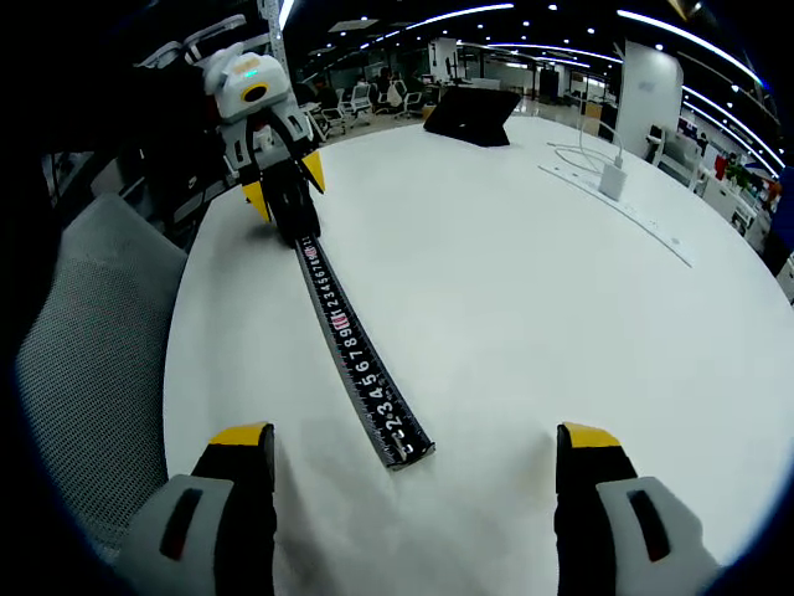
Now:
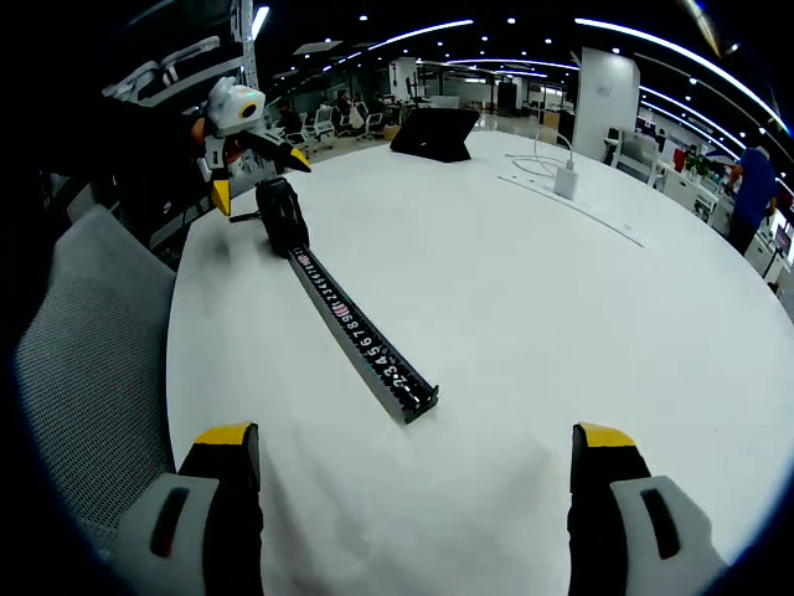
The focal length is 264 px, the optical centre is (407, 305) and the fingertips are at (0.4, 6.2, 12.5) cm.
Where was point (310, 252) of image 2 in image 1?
[318, 244]
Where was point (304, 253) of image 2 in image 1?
[312, 244]
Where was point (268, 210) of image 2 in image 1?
[273, 197]
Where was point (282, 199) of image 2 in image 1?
[287, 185]
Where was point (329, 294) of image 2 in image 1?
[330, 299]
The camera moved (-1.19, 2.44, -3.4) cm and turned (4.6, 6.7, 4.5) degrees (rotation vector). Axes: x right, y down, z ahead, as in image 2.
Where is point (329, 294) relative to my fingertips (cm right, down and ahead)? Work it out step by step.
In image 1: (330, 299)
Lens distortion: small
Without the rotation = (330, 299) rotated by (-4.6, -6.7, -4.5) degrees = (296, 328)
Disparity in y = 328 - 294 = 34 px
Pixels from centre = 328 - 305 = 23 px
Depth = (focal length × move down - pixels from centre × move ahead) / disparity = (264 × 2.44 - 23 × (-3.4)) / 34 = (644.16 - (-78.2)) / 34 = 722.36 / 34 = 21.2 cm
Right of the camera ≈ -6.5 cm
Down from the camera ≈ -0.9 cm
Offset = (right, down, depth) - fingertips = (-6.5, -0.9, 21.2) - (0.4, 6.2, 12.5) = (-6.9, -7.1, 8.7) cm
Would closing now pinch that exact spot? no
